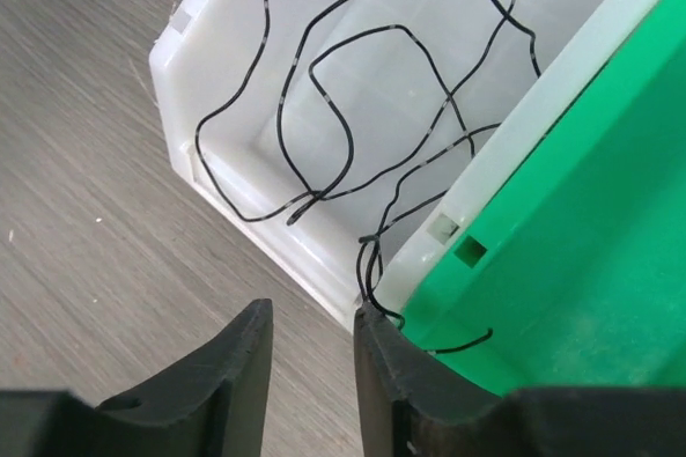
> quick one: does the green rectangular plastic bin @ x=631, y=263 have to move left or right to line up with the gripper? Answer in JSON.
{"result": "left"}
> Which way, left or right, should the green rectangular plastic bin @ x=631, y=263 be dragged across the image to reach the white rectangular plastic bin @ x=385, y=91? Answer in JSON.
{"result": "left"}
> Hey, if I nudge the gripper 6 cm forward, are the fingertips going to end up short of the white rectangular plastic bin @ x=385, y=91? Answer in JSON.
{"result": true}
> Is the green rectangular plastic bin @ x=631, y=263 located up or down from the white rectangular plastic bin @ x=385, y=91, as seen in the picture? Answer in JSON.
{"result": "down"}
